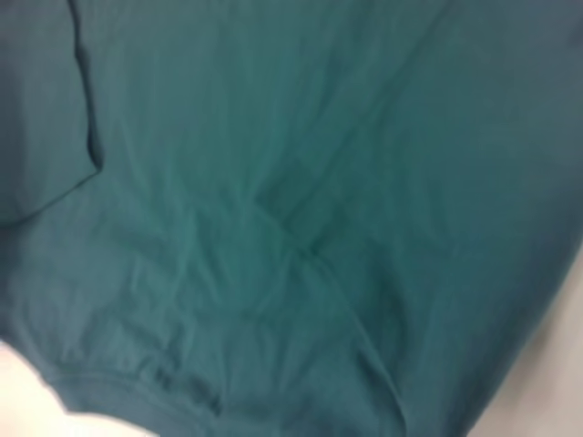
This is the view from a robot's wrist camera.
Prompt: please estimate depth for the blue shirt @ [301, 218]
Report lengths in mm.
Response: 272 millimeters

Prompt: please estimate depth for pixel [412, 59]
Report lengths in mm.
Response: 248 millimeters

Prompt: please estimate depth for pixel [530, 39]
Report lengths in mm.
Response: 220 millimeters

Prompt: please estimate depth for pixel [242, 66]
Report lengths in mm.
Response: 305 millimeters

